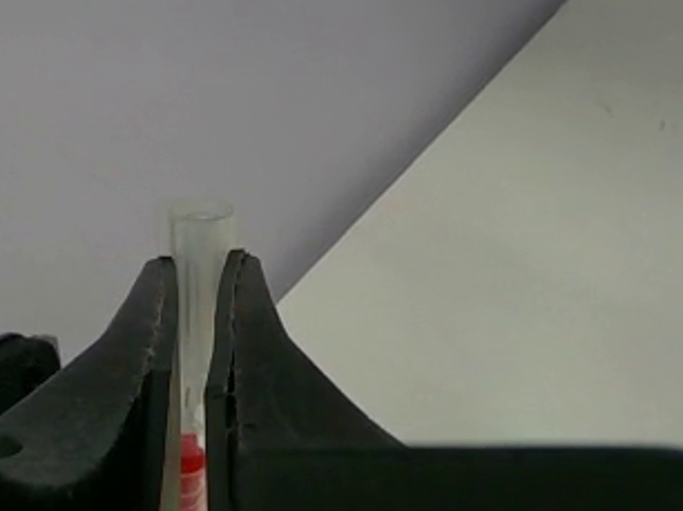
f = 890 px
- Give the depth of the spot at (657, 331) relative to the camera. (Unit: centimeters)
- 52.4 cm
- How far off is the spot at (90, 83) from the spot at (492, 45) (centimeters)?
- 37.0 cm
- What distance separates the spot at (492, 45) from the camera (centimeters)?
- 80.2 cm
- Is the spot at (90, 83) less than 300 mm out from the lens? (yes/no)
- no
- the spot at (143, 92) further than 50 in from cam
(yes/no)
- no
